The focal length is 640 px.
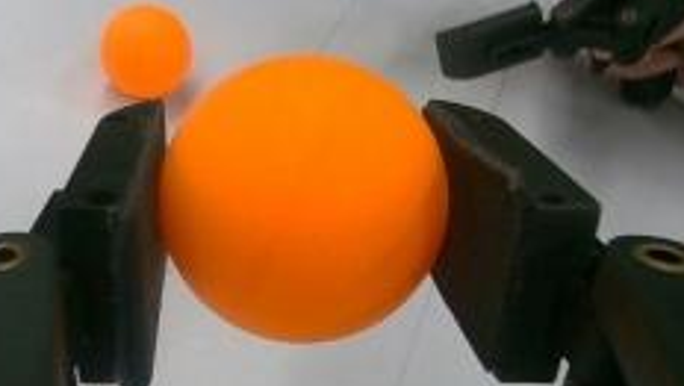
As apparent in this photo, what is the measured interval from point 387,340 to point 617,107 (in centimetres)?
20.7

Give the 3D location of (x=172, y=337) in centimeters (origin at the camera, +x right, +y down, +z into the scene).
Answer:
(-5.9, 5.0, 21.5)

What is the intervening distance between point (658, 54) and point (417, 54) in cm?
11.3

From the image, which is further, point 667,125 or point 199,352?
point 667,125

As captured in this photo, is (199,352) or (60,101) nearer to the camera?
(199,352)

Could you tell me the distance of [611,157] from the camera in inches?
13.24

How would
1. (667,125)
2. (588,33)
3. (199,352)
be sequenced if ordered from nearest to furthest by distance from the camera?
(199,352) → (588,33) → (667,125)

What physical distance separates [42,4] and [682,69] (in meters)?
0.319

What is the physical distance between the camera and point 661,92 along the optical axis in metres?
0.355

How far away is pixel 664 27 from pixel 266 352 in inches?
7.69

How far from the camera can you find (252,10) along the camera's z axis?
0.346 metres

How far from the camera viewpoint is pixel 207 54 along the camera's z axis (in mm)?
314

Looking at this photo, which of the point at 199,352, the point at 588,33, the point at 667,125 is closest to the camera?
the point at 199,352

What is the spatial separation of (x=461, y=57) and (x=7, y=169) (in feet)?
0.618

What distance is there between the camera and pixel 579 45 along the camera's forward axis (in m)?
0.264

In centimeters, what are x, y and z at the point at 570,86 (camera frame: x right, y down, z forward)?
(12.2, -5.7, 36.7)

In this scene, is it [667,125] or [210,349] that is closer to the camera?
[210,349]

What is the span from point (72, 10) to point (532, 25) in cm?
21.7

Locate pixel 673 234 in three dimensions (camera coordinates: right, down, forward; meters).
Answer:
(0.148, 0.019, 0.311)

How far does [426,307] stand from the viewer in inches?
9.88

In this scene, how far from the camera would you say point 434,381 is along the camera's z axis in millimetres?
231

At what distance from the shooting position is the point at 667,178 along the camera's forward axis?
13.24 inches

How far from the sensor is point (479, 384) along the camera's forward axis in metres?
0.235
